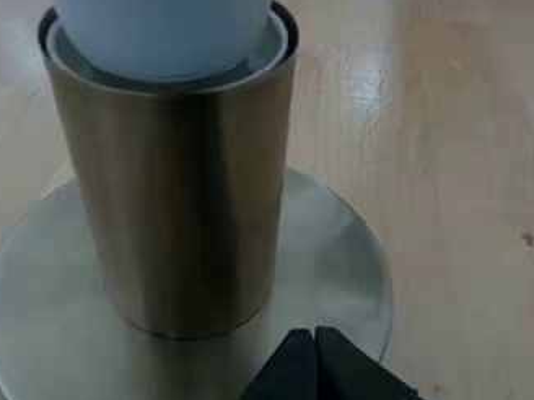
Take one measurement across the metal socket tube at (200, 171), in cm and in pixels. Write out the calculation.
Actual span ≈ 3.9 cm
Edges: (77, 175), (284, 169)
Span in the image = sqrt((284 - 77)^2 + (175 - 169)^2) = 207 px
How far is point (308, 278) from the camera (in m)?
0.141
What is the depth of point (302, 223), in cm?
15.5
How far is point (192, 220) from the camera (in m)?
0.097
